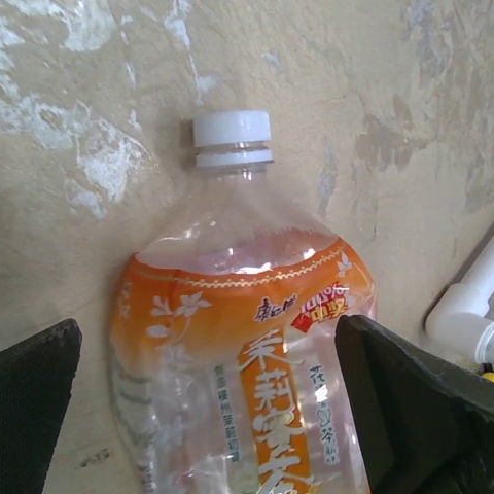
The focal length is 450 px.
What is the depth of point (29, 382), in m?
0.105
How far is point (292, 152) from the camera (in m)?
0.221
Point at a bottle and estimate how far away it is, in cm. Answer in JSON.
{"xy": [243, 283], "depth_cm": 15.2}
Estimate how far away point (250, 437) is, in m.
0.152
